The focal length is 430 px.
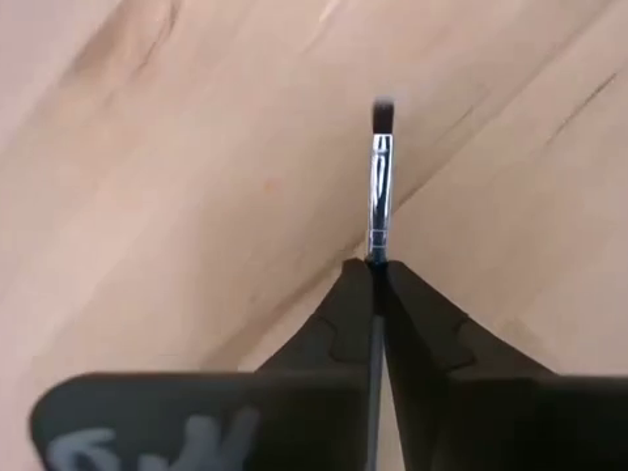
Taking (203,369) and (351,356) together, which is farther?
(203,369)

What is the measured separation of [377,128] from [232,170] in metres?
0.041

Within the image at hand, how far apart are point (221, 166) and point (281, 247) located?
0.028 metres

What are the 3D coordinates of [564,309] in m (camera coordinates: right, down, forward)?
(0.071, 0.021, 0.115)

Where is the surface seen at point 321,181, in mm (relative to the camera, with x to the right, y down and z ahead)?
(2, -15, 115)

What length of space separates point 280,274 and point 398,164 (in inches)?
1.77

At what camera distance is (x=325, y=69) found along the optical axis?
0.361 ft

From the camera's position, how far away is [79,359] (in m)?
0.133

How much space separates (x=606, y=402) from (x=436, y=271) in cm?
8.5

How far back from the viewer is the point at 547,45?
4.05 inches

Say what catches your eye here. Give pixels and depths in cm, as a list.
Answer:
- thin paintbrush (378, 177): 10.5 cm

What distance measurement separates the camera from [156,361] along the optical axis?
131 millimetres

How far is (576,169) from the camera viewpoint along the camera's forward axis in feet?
0.353

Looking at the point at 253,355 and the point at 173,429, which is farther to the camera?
the point at 253,355

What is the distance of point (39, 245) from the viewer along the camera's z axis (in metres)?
0.128

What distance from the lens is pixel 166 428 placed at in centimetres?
3.6

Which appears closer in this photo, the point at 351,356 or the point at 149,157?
the point at 351,356

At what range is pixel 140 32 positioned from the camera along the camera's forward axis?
113 millimetres
